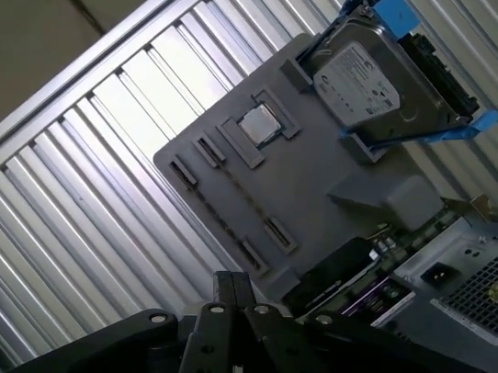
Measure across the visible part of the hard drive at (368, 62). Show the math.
True size ≈ 10.2 cm
Endpoints: (337, 21), (424, 133)
Apparent size = √((424 − 337)² + (133 − 21)²) = 142 px
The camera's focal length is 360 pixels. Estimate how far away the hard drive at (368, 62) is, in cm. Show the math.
Depth = focal length × true size / apparent size = 360 × 10.2 / 142 = 25.9 cm
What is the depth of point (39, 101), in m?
0.375
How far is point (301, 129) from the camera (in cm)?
36.8
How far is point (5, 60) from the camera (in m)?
1.072
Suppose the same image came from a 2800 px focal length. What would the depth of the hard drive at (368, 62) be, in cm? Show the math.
Depth = focal length × true size / apparent size = 2800 × 10.2 / 142 = 201.1 cm
